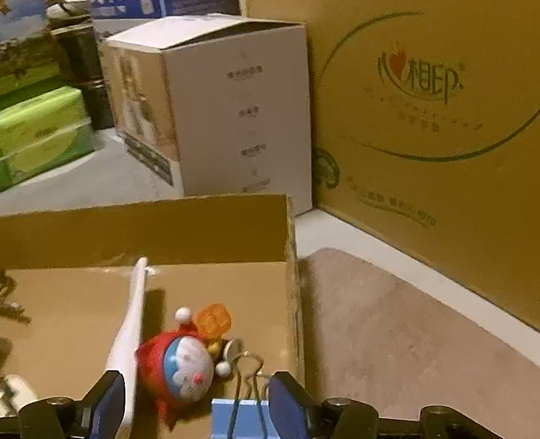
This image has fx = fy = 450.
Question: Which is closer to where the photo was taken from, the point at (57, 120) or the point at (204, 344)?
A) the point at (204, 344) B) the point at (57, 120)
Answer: A) the point at (204, 344)

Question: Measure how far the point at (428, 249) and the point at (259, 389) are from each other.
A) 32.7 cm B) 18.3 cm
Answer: B) 18.3 cm

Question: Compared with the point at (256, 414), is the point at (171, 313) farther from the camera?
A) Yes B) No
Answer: A) Yes

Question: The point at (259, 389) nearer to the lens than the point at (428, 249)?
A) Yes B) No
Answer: A) Yes

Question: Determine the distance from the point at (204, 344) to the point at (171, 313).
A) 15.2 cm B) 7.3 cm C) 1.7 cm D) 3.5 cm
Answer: B) 7.3 cm

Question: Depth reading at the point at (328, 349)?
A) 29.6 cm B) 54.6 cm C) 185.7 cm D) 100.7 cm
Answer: A) 29.6 cm

